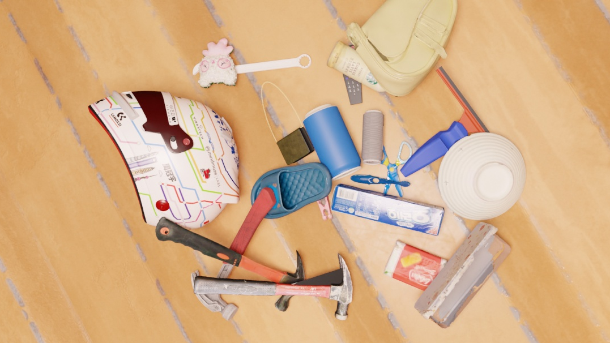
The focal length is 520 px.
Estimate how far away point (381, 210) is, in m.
1.037
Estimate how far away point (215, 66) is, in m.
1.115
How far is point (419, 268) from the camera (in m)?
1.056
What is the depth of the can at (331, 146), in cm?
107.9
